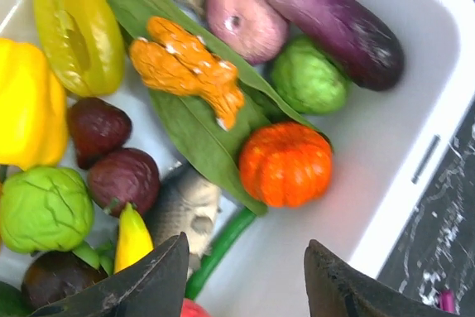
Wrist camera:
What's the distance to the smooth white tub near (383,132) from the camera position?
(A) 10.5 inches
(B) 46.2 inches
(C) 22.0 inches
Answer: (A)
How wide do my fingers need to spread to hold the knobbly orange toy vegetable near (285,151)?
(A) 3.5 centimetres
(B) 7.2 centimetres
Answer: (B)
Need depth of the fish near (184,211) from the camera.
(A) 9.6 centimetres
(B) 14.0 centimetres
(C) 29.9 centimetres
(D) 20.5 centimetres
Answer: (C)
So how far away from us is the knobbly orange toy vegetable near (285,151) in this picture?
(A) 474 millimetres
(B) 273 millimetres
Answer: (B)
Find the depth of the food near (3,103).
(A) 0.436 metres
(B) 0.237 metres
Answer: (B)
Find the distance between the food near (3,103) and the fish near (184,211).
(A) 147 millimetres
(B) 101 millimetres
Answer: (A)
